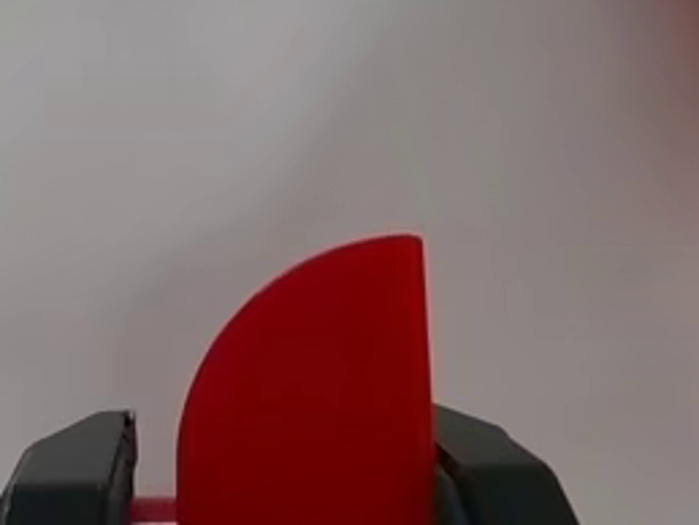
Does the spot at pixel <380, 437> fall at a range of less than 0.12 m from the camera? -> yes
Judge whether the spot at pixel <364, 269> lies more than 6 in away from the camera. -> no
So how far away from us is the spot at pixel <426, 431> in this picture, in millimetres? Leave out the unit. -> 82
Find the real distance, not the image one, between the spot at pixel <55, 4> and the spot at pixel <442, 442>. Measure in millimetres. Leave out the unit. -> 96
